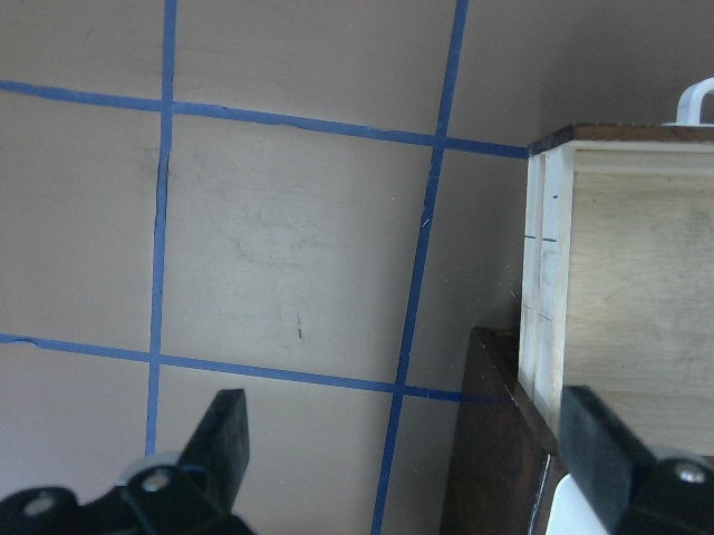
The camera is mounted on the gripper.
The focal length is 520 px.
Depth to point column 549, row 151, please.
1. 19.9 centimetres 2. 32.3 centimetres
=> 2
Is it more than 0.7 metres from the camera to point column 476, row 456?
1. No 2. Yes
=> 1
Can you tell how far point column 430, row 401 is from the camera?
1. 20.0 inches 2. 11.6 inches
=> 1
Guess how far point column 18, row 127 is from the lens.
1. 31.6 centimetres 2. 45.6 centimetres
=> 2
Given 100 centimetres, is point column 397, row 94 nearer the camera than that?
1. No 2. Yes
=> 2
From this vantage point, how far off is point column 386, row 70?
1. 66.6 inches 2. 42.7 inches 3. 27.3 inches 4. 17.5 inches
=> 4
